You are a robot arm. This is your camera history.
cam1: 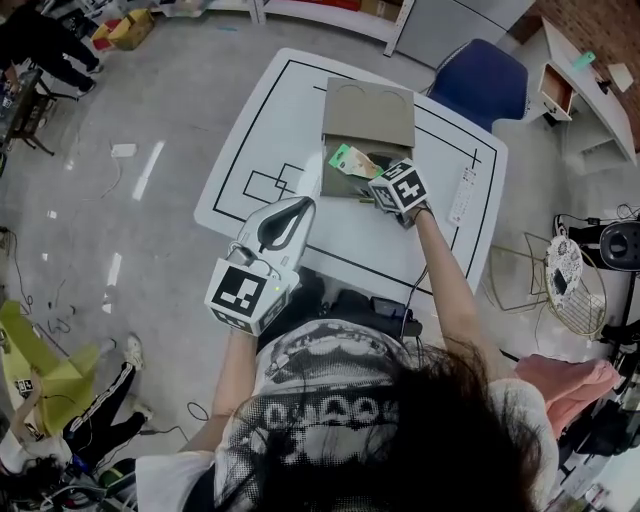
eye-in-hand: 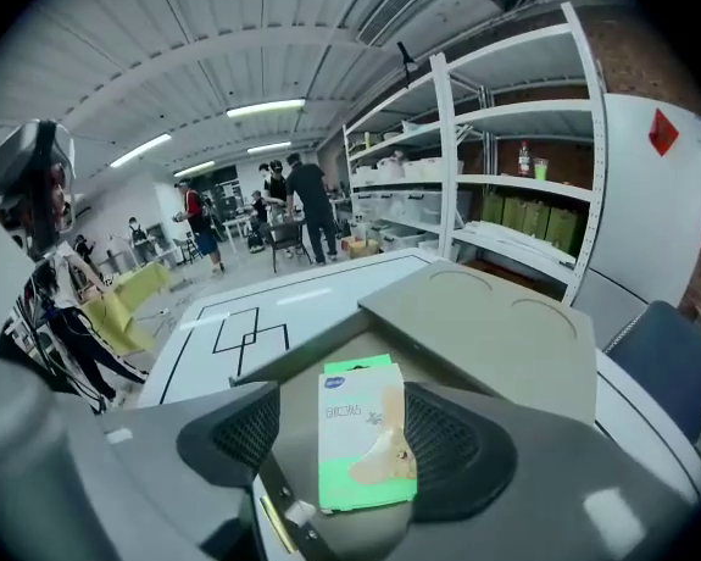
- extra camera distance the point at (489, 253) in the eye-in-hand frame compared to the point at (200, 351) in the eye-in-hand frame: 1386 mm
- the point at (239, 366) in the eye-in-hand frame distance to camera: 195 mm
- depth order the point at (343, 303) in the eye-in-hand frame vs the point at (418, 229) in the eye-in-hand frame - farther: The point at (418, 229) in the eye-in-hand frame
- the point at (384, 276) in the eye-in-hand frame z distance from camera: 375 mm
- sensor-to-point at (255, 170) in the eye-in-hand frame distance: 4767 mm
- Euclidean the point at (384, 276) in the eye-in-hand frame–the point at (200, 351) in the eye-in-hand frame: 353 mm
